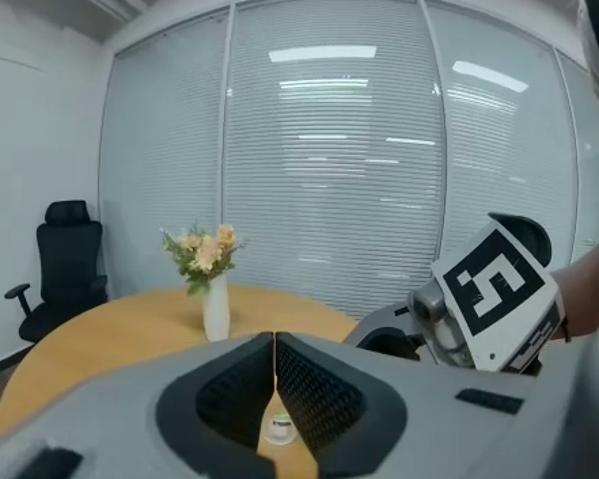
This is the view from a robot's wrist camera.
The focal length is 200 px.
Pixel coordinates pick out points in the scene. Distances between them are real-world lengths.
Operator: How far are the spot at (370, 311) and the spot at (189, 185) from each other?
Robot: 119 cm
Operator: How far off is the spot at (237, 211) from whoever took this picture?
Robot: 101 cm
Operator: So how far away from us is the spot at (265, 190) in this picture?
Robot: 98 cm
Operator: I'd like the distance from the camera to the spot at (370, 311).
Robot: 103 cm
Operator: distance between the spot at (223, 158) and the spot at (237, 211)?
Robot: 29 cm
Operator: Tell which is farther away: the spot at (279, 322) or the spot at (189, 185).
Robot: the spot at (189, 185)
